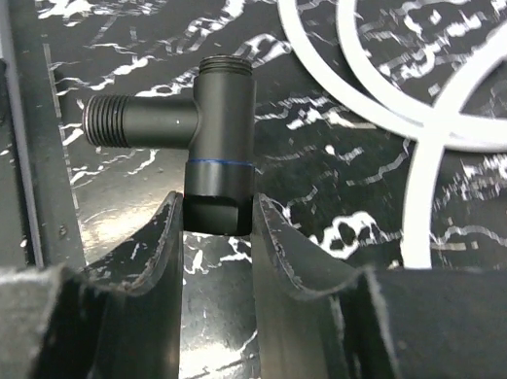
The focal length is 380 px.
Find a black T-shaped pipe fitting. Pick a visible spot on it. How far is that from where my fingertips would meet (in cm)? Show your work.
Where the fingertips would meet: pixel (221, 199), depth ≈ 14.9 cm
Black T-shaped pipe fitting: pixel (217, 131), depth ≈ 13.1 cm
Forward = object depth − fingertip depth = 13.1 − 14.9 = -1.8 cm
Right of the fingertips ≈ -0.1 cm
Down from the fingertips ≈ -2.6 cm
Total distance = √(forward² + right² + down²) = √((-1.8)² + (-0.1)² + (-2.6)²) = 3.2 cm
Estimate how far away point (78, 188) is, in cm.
29.5
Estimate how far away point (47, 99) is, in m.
0.332
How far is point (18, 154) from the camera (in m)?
0.317
